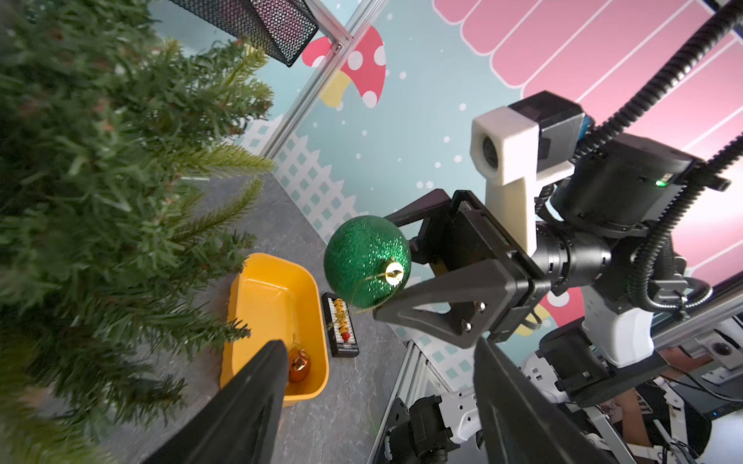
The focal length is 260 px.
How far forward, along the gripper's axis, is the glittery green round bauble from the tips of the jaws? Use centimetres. 6.4
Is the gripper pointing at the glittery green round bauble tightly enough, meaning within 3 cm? yes
